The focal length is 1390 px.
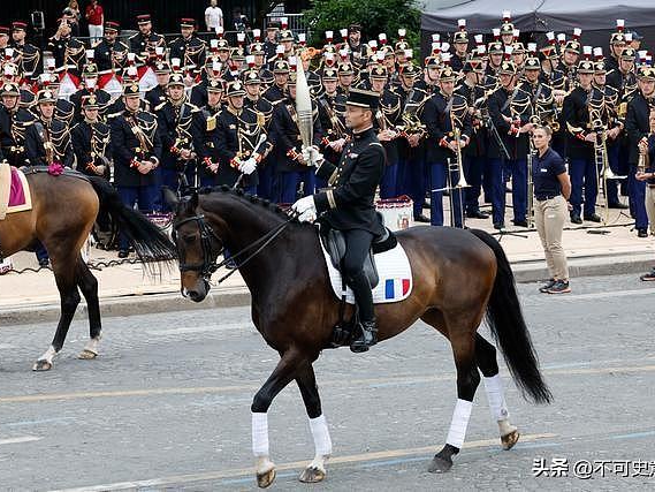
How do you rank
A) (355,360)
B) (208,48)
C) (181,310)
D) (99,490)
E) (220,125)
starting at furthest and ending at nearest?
1. (208,48)
2. (220,125)
3. (181,310)
4. (355,360)
5. (99,490)

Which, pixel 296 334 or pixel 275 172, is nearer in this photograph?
pixel 296 334

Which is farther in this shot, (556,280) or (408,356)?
(556,280)

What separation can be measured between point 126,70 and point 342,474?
13343 millimetres

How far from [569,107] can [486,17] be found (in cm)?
781

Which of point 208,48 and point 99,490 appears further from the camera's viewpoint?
point 208,48

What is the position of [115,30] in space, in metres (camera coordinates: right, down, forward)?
(-4.20, -4.27, 27.60)

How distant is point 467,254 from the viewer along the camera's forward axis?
976cm

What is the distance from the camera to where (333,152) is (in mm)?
20783

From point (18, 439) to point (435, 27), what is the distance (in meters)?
21.0

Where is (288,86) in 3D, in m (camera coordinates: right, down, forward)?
(-0.59, -2.40, 21.04)

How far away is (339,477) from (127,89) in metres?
11.4

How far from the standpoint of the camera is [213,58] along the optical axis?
73.3 ft

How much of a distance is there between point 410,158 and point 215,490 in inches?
527

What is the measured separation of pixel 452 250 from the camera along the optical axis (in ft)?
32.0

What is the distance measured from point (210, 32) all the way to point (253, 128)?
1167 cm

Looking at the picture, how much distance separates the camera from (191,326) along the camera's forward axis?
15174 millimetres

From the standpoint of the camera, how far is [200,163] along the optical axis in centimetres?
1959

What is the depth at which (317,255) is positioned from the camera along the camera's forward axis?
9336mm

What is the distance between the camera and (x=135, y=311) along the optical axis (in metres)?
16.0

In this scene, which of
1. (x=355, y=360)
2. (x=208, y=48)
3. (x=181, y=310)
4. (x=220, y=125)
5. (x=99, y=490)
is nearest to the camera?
(x=99, y=490)

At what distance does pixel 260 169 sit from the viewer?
20.3 metres

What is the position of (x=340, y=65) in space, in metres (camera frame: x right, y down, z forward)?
(0.20, -2.87, 22.14)
